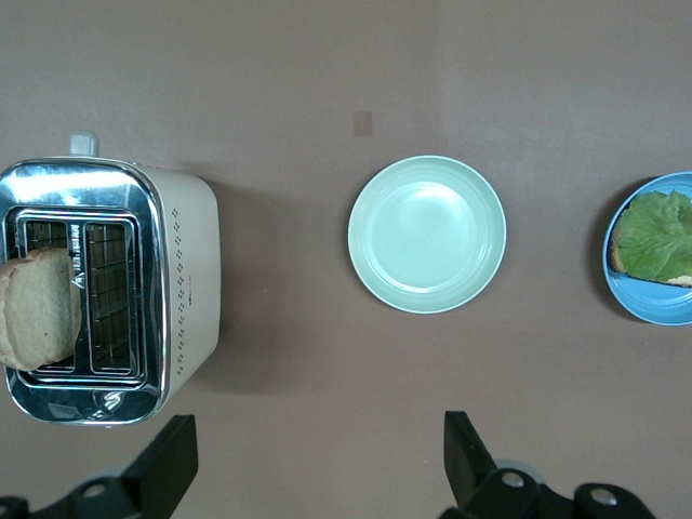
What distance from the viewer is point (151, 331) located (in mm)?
384

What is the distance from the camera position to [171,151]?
21.04 inches

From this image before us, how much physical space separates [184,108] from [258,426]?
0.437 metres

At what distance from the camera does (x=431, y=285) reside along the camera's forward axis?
55.2 centimetres

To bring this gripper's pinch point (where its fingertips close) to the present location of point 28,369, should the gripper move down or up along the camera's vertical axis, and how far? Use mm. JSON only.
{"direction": "down", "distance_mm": 27}

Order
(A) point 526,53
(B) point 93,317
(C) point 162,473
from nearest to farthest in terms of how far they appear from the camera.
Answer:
1. (C) point 162,473
2. (B) point 93,317
3. (A) point 526,53

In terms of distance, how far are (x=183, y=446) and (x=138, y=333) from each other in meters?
0.283

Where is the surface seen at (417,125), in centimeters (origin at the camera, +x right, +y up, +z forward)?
(8.7, 17.6, 53.2)

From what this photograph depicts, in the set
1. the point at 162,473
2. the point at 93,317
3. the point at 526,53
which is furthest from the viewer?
the point at 526,53

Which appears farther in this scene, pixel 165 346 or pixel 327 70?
pixel 327 70

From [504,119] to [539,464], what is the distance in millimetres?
482

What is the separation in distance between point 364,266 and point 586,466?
1.426 feet

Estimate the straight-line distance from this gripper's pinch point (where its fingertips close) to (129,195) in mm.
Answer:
294

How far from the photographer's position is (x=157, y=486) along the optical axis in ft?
0.391

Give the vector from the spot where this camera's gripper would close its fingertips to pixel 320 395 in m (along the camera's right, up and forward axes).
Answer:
(-0.030, -0.119, 0.416)

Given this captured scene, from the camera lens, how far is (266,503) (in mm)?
603

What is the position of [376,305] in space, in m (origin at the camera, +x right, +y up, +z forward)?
(0.037, -0.055, 0.563)

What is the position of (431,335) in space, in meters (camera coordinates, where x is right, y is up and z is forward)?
(0.112, -0.097, 0.569)

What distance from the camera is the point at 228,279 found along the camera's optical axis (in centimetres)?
55.7

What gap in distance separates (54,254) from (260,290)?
0.788 feet

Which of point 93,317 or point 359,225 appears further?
point 359,225

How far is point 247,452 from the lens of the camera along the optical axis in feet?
1.940

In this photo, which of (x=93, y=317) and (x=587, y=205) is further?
(x=587, y=205)

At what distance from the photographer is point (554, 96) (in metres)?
0.528

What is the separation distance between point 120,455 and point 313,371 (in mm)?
304

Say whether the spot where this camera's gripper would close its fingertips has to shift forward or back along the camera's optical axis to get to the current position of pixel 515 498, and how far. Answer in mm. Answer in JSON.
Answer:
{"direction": "back", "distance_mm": 67}

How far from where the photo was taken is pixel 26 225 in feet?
1.204
